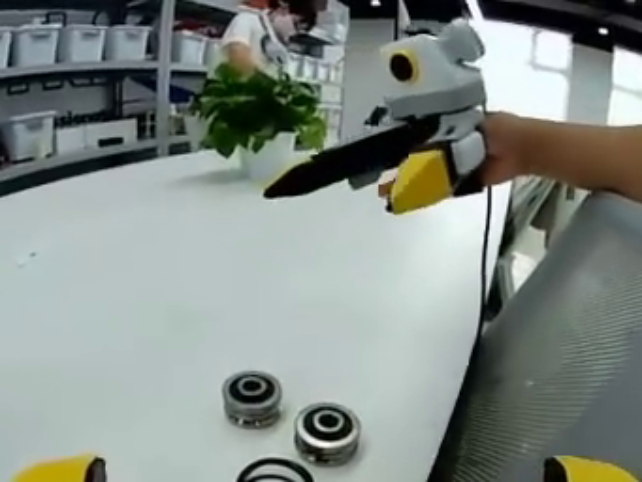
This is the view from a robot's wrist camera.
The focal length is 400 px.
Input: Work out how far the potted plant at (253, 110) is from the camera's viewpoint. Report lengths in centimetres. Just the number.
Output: 93.5
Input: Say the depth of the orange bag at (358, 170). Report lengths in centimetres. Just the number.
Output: no orange bag in view
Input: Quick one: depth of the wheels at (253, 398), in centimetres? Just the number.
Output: 24.8
